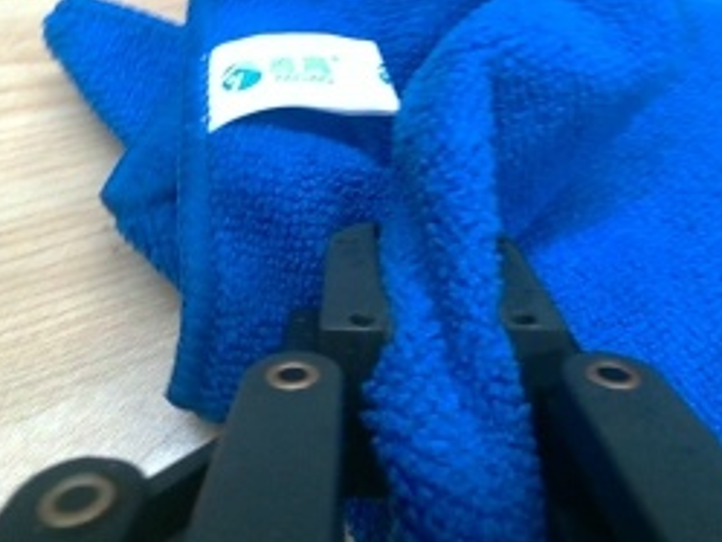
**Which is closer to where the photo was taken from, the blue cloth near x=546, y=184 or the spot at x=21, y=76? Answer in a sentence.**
Between the blue cloth near x=546, y=184 and the spot at x=21, y=76, the lens is nearest to the blue cloth near x=546, y=184.

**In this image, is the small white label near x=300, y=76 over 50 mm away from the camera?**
Yes

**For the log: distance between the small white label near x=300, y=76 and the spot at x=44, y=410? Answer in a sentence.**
The small white label near x=300, y=76 and the spot at x=44, y=410 sit about 76 mm from each other.

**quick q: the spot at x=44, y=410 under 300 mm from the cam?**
Yes

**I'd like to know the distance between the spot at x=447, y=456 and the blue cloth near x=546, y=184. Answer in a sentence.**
The spot at x=447, y=456 and the blue cloth near x=546, y=184 sit about 53 mm from each other.

